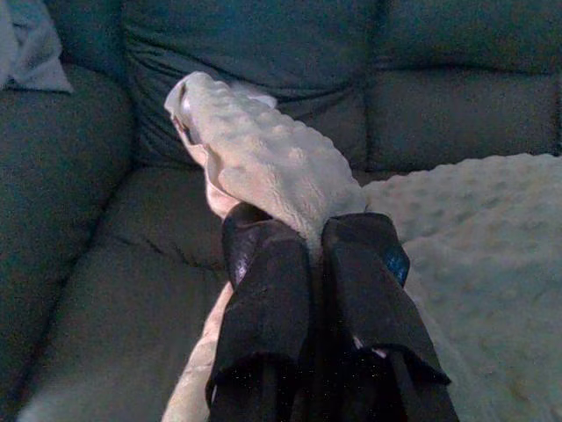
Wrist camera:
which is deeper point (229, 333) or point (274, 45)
point (274, 45)

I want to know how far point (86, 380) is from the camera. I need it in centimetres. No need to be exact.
33 cm

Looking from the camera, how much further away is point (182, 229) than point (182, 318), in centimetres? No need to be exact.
13 cm

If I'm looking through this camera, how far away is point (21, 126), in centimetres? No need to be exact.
44 cm

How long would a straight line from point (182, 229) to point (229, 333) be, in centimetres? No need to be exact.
47 cm

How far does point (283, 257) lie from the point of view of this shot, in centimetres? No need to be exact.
7 cm

